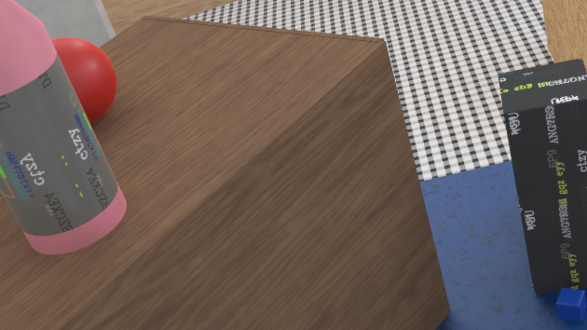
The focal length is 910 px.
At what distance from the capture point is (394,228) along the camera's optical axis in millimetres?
732

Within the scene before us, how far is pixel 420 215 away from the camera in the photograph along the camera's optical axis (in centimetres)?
75.8

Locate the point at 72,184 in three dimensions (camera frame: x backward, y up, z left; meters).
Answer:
(-0.539, -0.011, 0.131)

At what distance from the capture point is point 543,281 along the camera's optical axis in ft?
2.630

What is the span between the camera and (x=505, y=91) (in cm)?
73.7

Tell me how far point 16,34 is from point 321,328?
0.317 meters

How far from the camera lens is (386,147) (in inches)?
27.71

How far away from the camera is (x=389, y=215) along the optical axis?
723 mm

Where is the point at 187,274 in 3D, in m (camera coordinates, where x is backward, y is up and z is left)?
(-0.565, -0.068, 0.066)

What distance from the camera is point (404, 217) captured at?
2.429 feet

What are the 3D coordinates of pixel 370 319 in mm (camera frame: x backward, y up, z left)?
(-727, -124, -62)

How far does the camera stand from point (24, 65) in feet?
1.646

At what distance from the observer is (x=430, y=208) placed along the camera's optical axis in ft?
3.149

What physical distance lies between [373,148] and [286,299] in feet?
0.444
